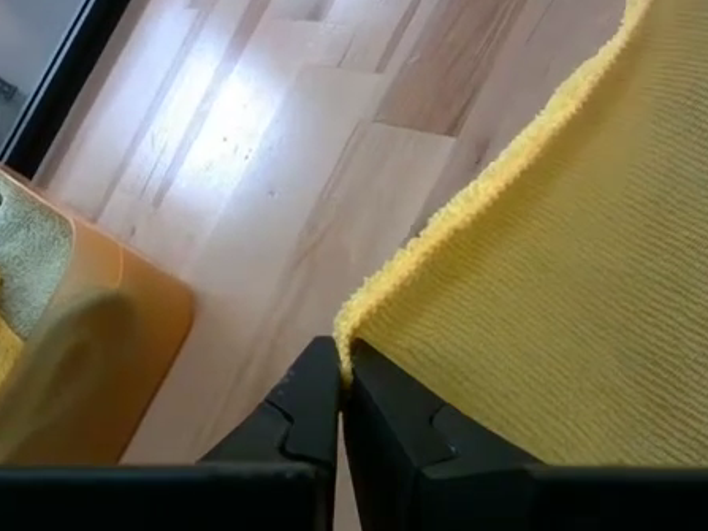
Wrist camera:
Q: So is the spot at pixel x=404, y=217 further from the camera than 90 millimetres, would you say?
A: Yes.
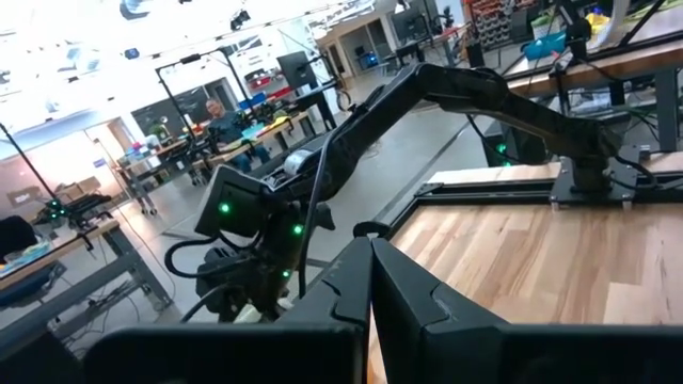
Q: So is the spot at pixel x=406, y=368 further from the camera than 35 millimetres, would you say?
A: Yes.
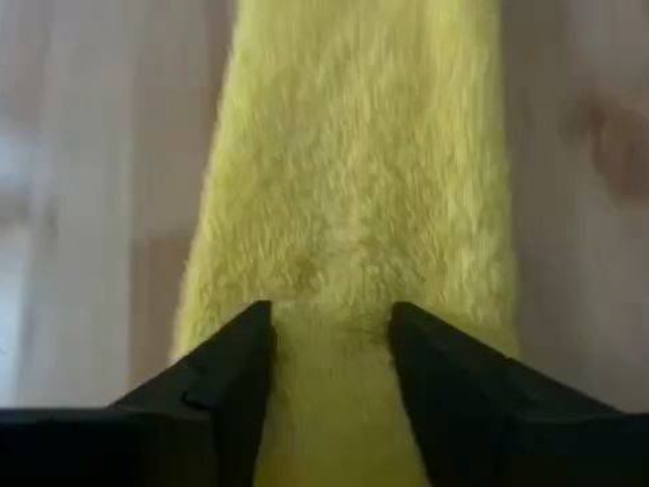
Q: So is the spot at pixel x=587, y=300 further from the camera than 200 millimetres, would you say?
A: No.
